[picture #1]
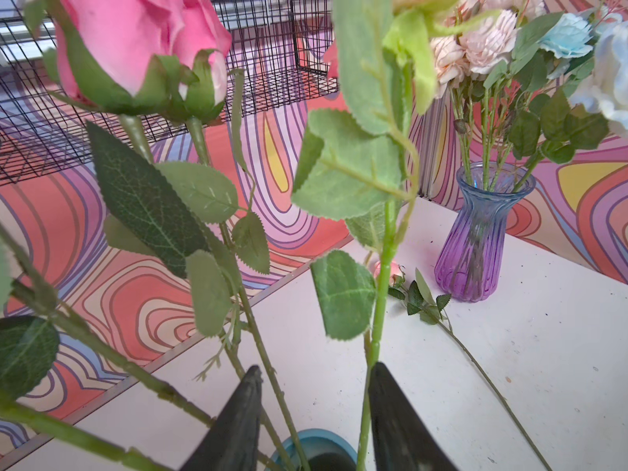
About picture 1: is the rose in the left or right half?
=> Right.
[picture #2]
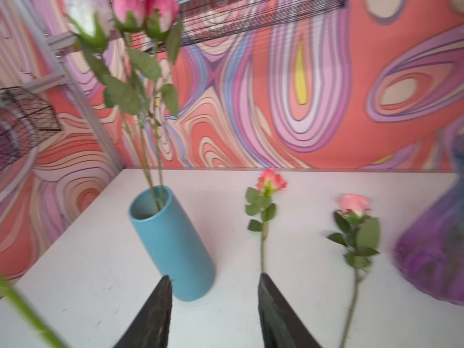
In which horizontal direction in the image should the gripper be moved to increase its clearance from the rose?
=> Right.
